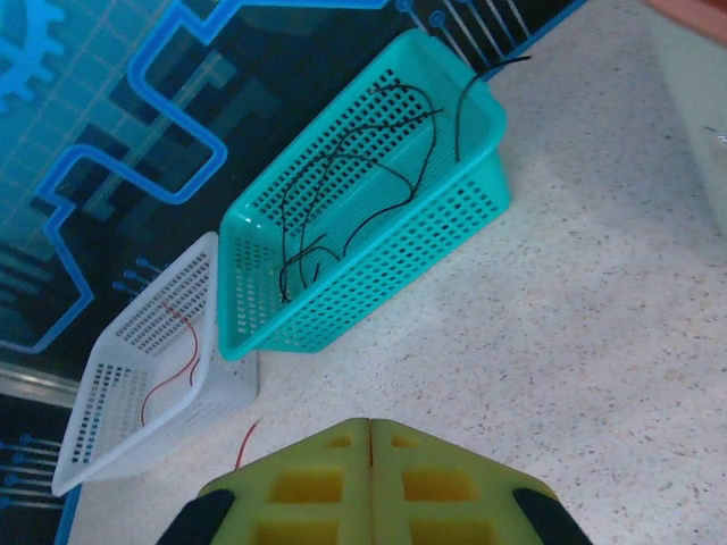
Because of the white basket @ (148,343), which side of the frame is the safe lane, right or left?
[A] right [B] left
A
If the white basket @ (148,343) were pushed a little toward the left edge of the frame, would it get farther from the centre?
[A] yes [B] no
A
